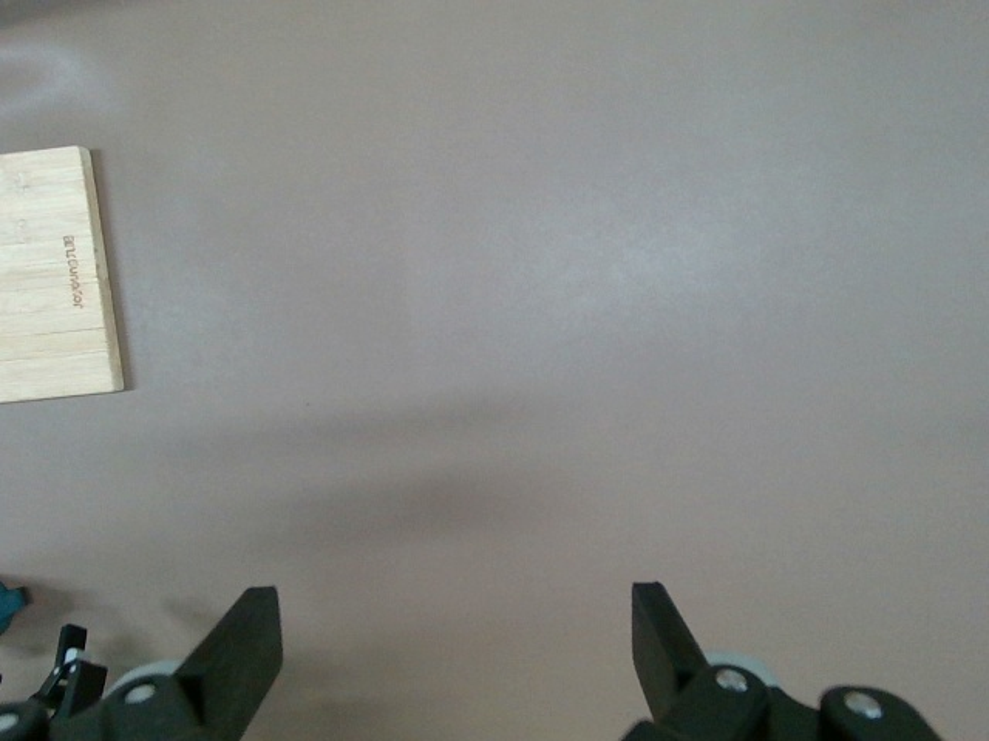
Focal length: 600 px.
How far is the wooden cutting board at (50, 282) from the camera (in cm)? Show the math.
Actual span ≈ 23.6 cm
Edge pixels: (37, 151), (62, 396)
Apparent span = sqrt((62 - 37)^2 + (396 - 151)^2) = 246 px
Distance = focal length * actual span / apparent span = 600 * 23.6 / 246 = 57.6 cm
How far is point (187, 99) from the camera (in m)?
0.571
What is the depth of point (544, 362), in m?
0.572
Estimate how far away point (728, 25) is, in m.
0.537
